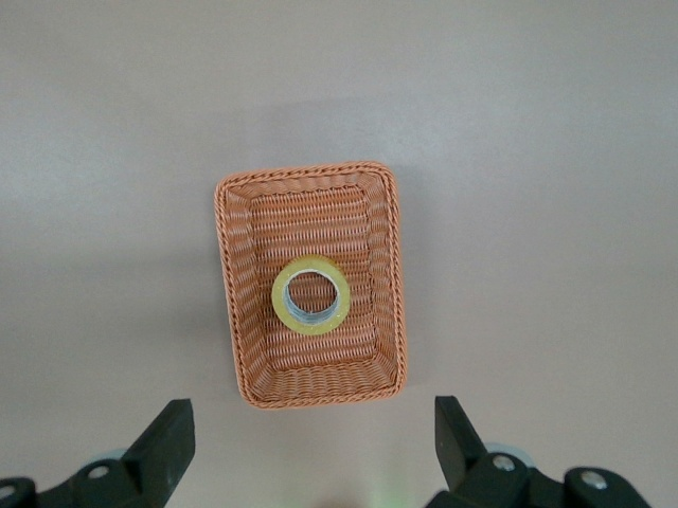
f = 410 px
- 3D dist point (x=9, y=235) to point (x=252, y=266): 0.371m
- point (x=139, y=424) rearward offset from point (x=630, y=101): 0.088m
- point (x=9, y=235) distance to camera: 0.613m
- point (x=278, y=72) depth (from camera): 0.574m
